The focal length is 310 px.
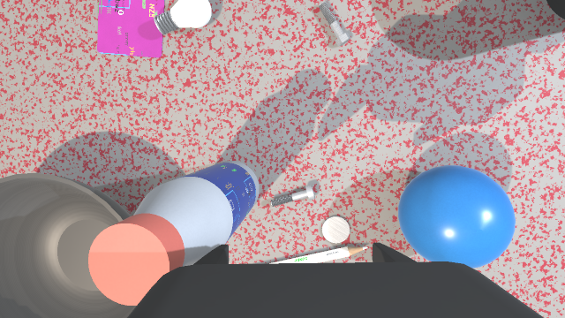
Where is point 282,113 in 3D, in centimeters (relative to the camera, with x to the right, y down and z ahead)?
(0.0, -3.5, 24.0)

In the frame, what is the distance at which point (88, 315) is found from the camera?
25.9 centimetres

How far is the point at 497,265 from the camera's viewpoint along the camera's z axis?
236mm

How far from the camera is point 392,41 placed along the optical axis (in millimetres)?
228

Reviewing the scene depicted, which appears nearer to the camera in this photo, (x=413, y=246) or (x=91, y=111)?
(x=413, y=246)

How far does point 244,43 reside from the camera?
0.779ft

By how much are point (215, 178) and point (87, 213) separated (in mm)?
156

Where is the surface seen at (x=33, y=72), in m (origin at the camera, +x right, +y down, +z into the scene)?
(-0.206, -0.071, 0.255)

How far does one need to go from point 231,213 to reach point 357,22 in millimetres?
168

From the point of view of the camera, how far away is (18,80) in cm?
25.7

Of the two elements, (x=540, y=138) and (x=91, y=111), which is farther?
(x=91, y=111)

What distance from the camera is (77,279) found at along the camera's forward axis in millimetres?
265

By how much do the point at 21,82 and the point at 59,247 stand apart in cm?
14.3

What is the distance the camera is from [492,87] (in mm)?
224

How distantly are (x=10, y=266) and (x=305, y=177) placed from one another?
251 mm

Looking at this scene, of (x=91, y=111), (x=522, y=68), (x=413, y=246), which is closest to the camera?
(x=413, y=246)

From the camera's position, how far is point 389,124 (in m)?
0.233
